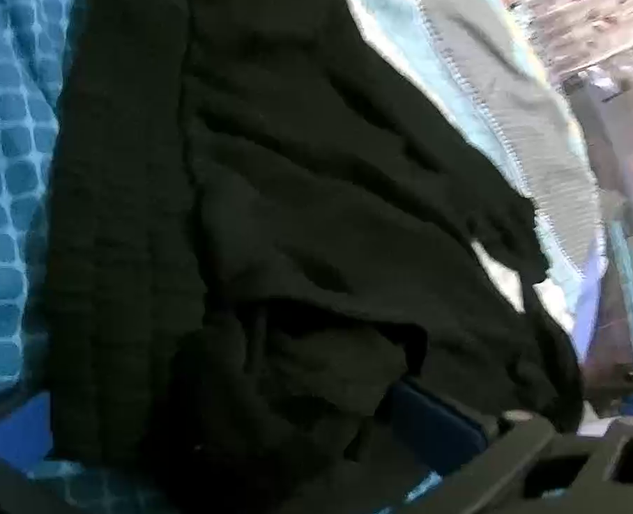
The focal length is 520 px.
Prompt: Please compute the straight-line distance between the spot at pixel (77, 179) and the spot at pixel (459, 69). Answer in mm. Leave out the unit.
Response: 632

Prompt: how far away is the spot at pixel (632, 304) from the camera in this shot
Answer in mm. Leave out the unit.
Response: 948

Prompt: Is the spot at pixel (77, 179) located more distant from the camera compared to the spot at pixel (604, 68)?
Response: no

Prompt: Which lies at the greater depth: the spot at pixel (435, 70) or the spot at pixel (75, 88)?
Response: spot at pixel (435, 70)

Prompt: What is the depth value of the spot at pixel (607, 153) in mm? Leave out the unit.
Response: 1235

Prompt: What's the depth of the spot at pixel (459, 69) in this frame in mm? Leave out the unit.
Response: 674

